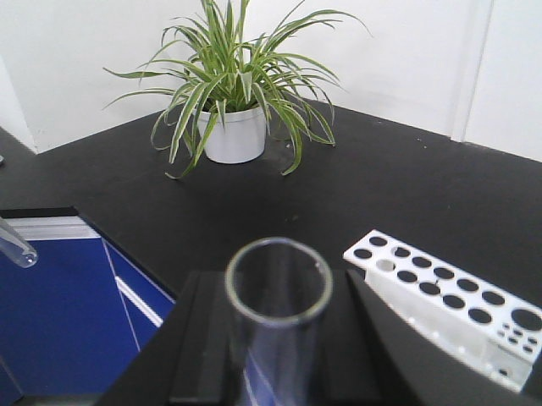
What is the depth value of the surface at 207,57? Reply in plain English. Maybe 86.8 centimetres.
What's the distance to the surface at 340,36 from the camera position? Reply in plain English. 109.4 centimetres from the camera.
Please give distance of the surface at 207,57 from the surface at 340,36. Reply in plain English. 40.6 centimetres or so.
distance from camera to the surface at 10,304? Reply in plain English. The surface at 10,304 sits about 100.8 centimetres away.
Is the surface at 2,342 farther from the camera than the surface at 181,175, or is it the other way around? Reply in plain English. Looks like the surface at 2,342.
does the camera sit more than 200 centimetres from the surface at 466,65 no
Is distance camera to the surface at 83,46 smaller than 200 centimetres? yes
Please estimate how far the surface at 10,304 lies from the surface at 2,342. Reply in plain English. approx 16.1 centimetres
